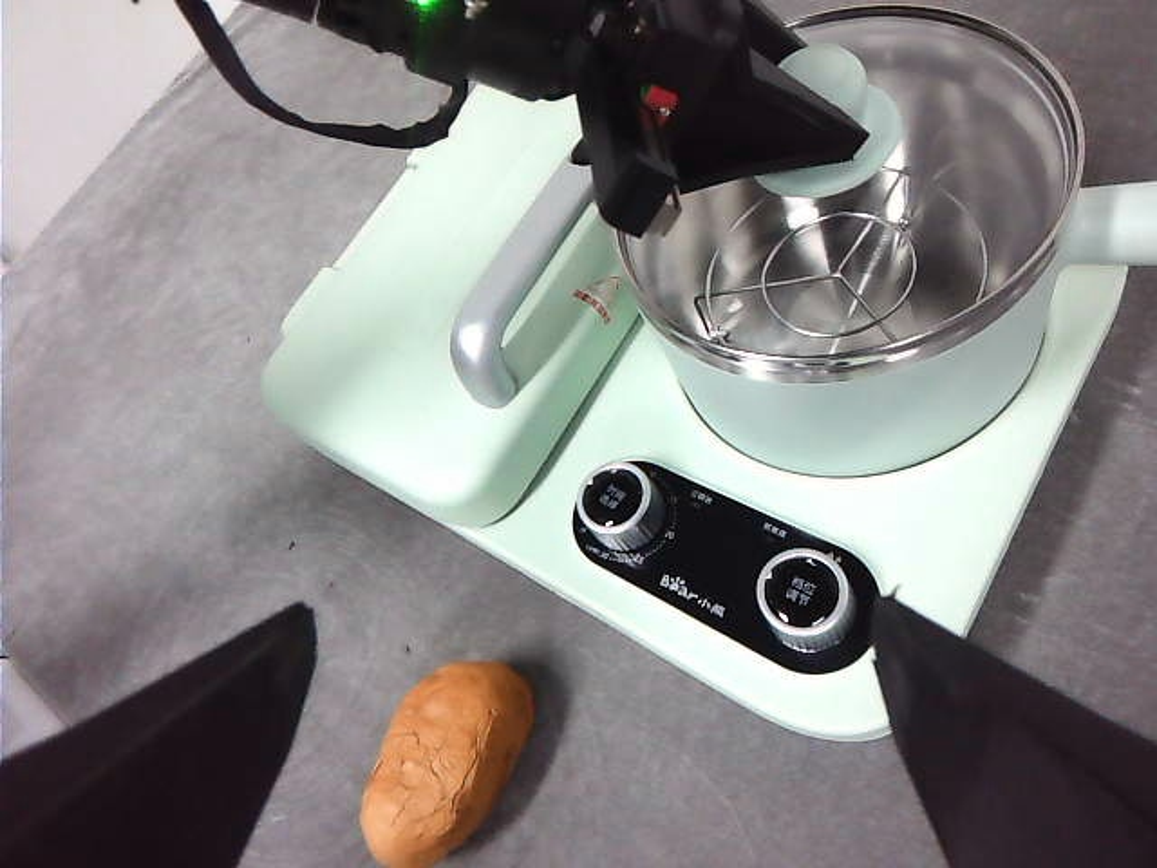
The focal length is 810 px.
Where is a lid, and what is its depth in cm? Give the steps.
Location: (778, 288)
Edges: (733, 370), (1013, 38)
Size in the image = sqrt((1013 - 733)^2 + (370 - 38)^2) = 434 px
Real size: about 15.1 cm
Depth = focal length * real size / size in the image = 810 * 15.1 / 434 = 28.2 cm
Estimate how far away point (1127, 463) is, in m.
0.345
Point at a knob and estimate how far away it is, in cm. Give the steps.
Location: (805, 597)
Edges: (783, 552), (830, 646)
Size in the image = sqrt((830 - 783)^2 + (646 - 552)^2) = 105 px
Real size: about 3.6 cm
Depth = focal length * real size / size in the image = 810 * 3.6 / 105 = 27.8 cm
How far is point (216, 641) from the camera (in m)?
0.471
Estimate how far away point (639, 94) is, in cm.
22.9
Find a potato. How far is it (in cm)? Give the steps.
Location: (460, 727)
Edges: (386, 736), (500, 791)
Size in the image = sqrt((500 - 386)^2 + (791 - 736)^2) = 127 px
Real size: about 5.5 cm
Depth = focal length * real size / size in the image = 810 * 5.5 / 127 = 35.1 cm
